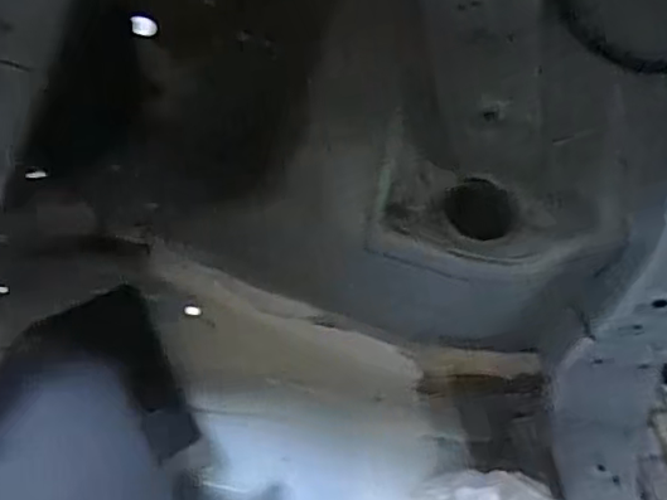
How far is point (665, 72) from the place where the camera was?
0.678 meters

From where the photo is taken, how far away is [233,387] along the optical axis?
2.699 feet

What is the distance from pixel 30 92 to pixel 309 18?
14.57 inches

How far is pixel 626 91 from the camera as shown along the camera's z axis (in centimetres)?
68.4

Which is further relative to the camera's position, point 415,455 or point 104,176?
point 104,176

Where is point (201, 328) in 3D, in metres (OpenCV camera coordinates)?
(-0.151, 0.088, 0.842)

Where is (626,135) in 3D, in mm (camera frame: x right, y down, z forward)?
(251, -102, 689)

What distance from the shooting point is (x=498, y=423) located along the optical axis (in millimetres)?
841

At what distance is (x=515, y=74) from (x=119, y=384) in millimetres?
476

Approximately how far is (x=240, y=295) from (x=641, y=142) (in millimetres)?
432

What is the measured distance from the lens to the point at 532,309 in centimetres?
76.6

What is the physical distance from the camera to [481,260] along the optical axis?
67.0 centimetres

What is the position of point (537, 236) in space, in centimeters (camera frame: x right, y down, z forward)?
(17.3, -1.4, 67.9)

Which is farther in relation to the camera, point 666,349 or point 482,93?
point 666,349

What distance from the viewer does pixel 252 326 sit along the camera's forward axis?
33.34 inches

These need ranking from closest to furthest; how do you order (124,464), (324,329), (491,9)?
(491,9), (124,464), (324,329)

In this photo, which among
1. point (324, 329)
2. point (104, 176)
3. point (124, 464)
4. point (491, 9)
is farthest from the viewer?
point (104, 176)

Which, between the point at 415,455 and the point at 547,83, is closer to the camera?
the point at 547,83

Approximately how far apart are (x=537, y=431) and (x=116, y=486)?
0.439 m

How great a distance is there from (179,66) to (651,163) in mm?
514

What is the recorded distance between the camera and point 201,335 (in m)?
0.839

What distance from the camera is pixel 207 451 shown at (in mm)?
758

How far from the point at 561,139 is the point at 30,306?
569mm
